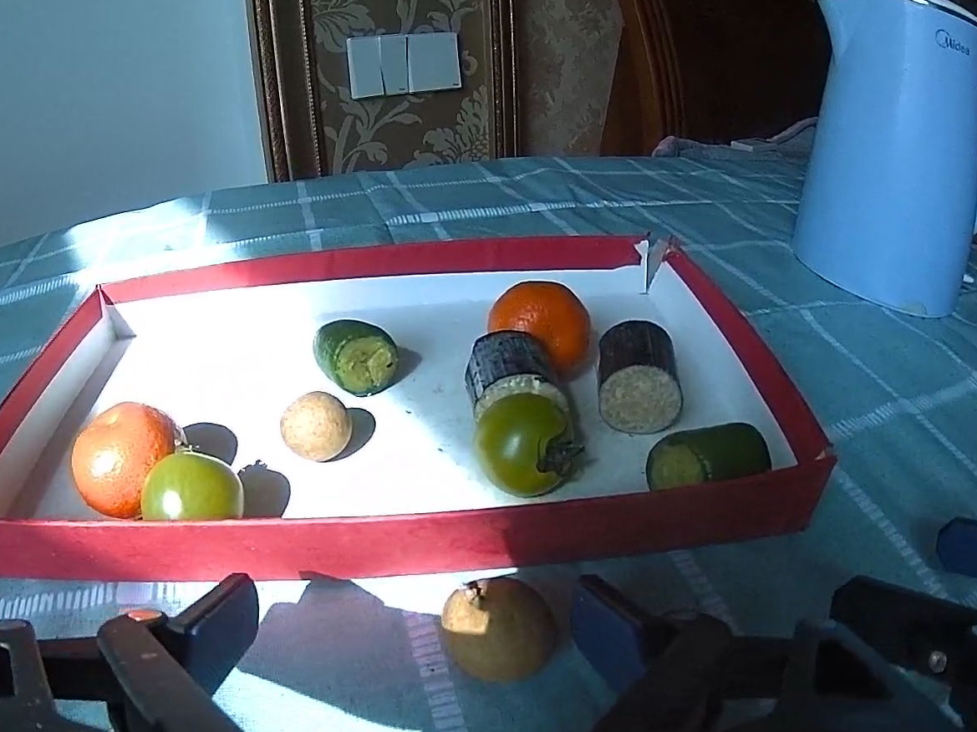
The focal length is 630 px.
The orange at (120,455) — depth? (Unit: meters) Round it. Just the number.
0.19

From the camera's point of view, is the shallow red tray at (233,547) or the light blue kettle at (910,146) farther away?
light blue kettle

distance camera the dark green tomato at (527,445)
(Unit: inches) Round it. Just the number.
8

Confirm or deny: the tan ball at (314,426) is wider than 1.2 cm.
yes

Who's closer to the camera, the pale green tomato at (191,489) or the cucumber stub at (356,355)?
pale green tomato

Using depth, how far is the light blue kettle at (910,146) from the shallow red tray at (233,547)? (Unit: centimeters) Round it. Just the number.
45

